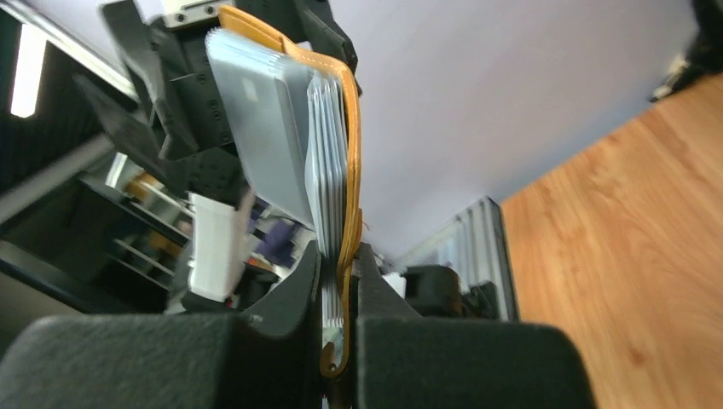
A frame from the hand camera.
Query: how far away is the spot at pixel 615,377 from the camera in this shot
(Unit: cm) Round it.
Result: The picture puts the spot at pixel 615,377 at a depth of 35 cm.
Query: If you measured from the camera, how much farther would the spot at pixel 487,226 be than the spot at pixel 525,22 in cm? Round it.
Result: Relative to the spot at pixel 525,22, the spot at pixel 487,226 is further back by 12 cm.
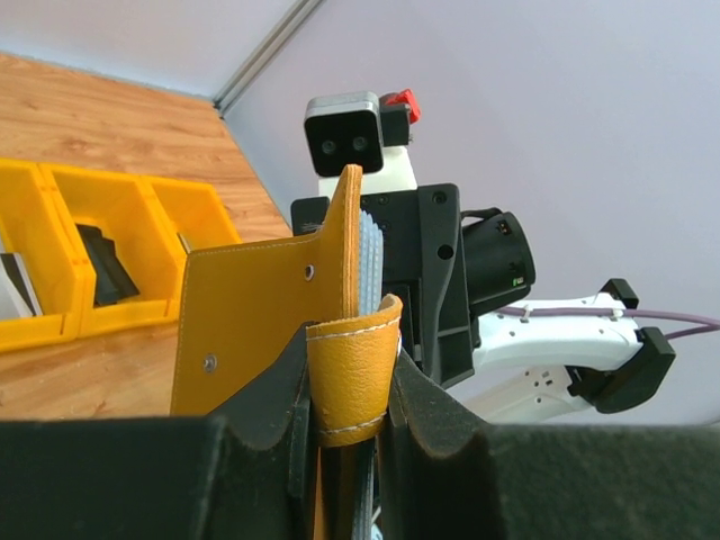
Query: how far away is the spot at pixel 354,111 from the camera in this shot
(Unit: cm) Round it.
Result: The picture puts the spot at pixel 354,111 at a depth of 26 cm.
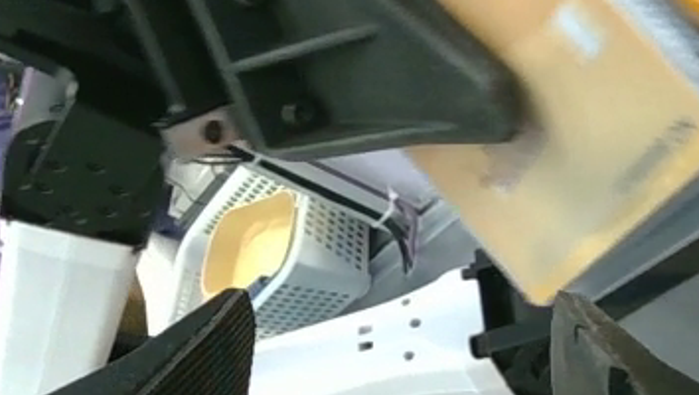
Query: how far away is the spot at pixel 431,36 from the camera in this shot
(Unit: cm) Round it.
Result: The picture puts the spot at pixel 431,36 at a depth of 15 cm.
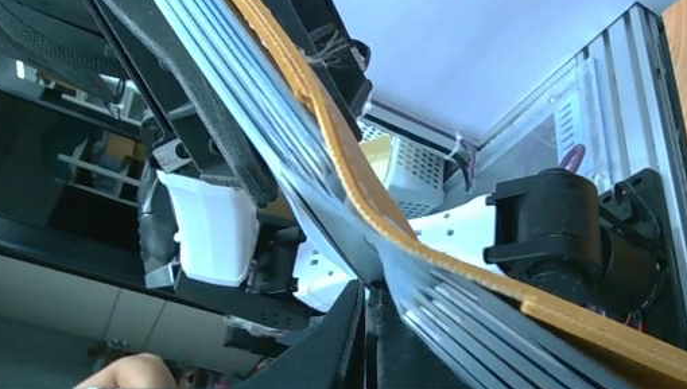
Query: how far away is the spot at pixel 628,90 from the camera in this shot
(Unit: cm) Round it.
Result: The picture puts the spot at pixel 628,90 at a depth of 55 cm.
